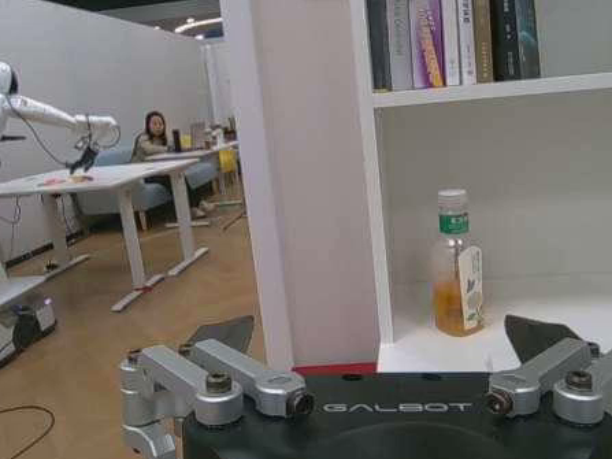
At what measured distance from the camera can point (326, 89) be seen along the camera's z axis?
0.924m

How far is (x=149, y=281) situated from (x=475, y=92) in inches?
128.24

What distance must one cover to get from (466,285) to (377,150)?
0.223m

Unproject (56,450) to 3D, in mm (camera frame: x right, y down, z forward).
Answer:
(-862, 766, 1989)

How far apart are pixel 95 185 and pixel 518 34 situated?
2.951 metres

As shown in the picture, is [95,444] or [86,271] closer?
[95,444]

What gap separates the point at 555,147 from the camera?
872 mm

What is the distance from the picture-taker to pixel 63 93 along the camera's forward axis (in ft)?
16.650

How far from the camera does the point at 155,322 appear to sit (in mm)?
3019

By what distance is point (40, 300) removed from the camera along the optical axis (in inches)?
118.69

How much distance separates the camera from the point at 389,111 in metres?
0.904

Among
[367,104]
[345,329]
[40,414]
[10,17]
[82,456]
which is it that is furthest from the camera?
[10,17]

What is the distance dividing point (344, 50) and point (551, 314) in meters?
0.528

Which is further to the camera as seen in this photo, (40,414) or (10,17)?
(10,17)

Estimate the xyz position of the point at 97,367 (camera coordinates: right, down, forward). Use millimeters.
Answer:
(-943, 628, 2576)

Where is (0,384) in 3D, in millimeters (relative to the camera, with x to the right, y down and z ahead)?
(-1351, 685, 2546)

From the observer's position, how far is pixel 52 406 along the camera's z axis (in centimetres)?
228.8

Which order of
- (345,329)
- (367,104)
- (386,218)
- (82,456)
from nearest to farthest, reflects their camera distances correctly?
(367,104), (386,218), (345,329), (82,456)

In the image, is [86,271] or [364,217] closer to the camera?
[364,217]

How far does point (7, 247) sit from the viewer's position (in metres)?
4.353

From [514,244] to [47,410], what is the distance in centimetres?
205.4

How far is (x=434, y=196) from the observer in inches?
36.69

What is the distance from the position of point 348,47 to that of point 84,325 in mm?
2701
